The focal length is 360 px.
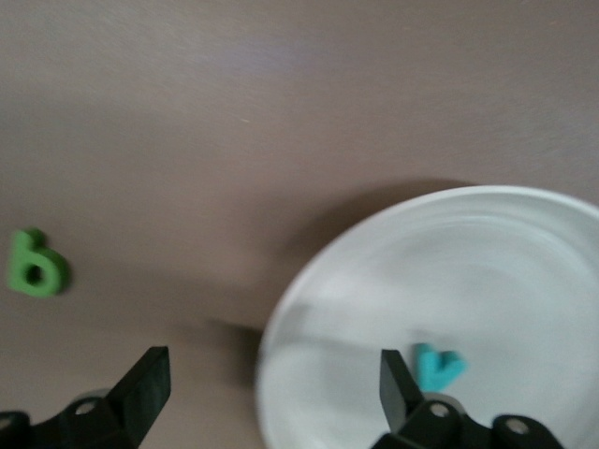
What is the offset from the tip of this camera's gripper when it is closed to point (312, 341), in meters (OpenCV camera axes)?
(0.016, -0.002, 0.015)

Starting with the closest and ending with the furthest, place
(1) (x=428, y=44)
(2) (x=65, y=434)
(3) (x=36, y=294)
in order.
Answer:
1. (2) (x=65, y=434)
2. (1) (x=428, y=44)
3. (3) (x=36, y=294)

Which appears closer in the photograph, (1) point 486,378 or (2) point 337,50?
(2) point 337,50

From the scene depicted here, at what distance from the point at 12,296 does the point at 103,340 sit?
5.2cm

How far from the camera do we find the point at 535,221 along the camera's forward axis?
0.16 meters

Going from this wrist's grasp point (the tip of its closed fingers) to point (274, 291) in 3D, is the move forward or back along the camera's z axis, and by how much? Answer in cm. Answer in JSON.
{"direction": "forward", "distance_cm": 2.2}

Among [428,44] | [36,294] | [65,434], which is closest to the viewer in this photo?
[65,434]

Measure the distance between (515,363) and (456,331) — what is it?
0.122ft

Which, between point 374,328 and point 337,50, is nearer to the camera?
point 337,50

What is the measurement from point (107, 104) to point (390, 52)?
5.18 inches

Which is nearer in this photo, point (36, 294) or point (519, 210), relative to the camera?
point (519, 210)

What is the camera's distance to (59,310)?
0.625 feet

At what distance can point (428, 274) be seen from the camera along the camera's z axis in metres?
0.18

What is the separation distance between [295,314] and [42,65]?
162 millimetres

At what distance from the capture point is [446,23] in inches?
6.18

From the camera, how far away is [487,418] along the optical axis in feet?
0.64

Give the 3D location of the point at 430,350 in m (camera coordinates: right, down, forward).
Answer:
(0.065, 0.063, 0.184)

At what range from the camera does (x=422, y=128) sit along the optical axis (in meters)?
0.17

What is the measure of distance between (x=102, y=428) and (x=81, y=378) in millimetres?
125

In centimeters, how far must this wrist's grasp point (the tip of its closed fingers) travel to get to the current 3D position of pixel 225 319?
4.0

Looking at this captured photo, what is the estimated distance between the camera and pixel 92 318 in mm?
191

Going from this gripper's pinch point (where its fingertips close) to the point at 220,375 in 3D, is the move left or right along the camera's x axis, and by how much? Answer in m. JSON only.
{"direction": "left", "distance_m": 0.034}

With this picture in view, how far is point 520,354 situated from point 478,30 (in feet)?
0.52

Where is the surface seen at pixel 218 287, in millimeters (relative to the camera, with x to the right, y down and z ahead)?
(-43, 32, 185)

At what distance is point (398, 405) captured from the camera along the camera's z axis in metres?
0.12

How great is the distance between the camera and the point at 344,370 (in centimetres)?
18.9

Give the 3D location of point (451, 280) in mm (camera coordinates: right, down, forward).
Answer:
(74, 27, 177)
